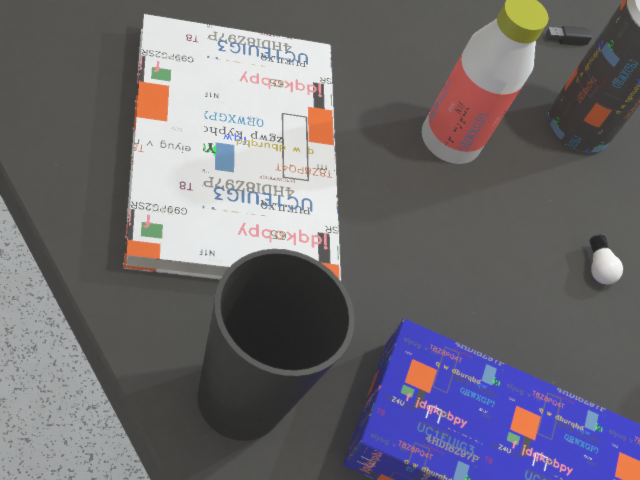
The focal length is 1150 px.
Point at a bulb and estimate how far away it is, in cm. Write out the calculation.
Position in the image: (604, 261)
Edge pixels: (593, 259), (617, 258)
Apparent size = √((617 - 593)² + (259 - 258)²) = 24 px
Actual size ≈ 1.6 cm
Distance = focal length × actual size / apparent size = 1150 × 1.6 / 24 = 76.7 cm
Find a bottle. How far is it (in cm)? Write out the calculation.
Position in the image: (484, 82)
Edge pixels: (458, 62), (516, 95)
Apparent size = √((516 - 458)² + (95 - 62)²) = 67 px
Actual size ≈ 4.5 cm
Distance = focal length × actual size / apparent size = 1150 × 4.5 / 67 = 77.2 cm
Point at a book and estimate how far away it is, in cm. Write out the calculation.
Position in the image: (230, 150)
Edge pixels: (133, 143), (335, 158)
Apparent size = √((335 - 133)² + (158 - 143)²) = 203 px
Actual size ≈ 13.6 cm
Distance = focal length × actual size / apparent size = 1150 × 13.6 / 203 = 77.0 cm
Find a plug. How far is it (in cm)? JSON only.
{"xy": [570, 35], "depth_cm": 92.4}
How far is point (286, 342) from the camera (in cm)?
67.2
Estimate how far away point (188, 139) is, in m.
0.76
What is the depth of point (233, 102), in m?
0.79
